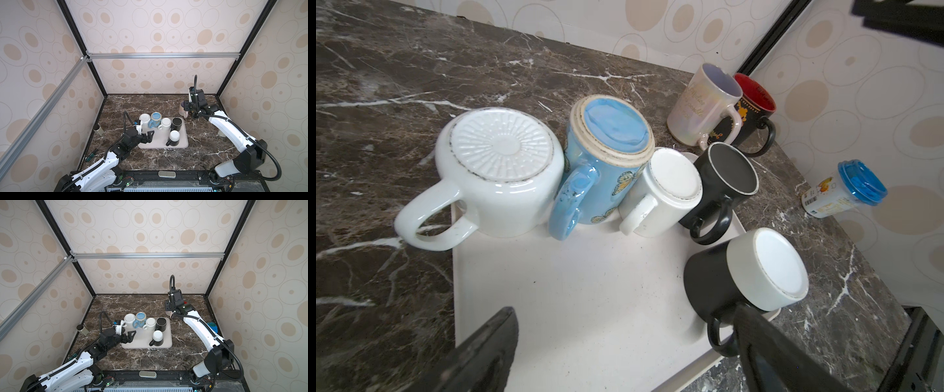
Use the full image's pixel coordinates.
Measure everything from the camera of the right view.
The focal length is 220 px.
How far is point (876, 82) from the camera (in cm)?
51.2
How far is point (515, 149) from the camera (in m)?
0.18
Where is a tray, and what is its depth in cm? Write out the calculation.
Position in the image: (587, 288)
Edges: (455, 310), (689, 303)
Apparent size = sqrt((689 - 455)^2 + (310 - 303)^2) = 234 px
Actual size: about 23.5 cm
Depth = focal length * actual size / apparent size = 220 * 23.5 / 234 = 22.1 cm
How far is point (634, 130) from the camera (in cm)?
20.8
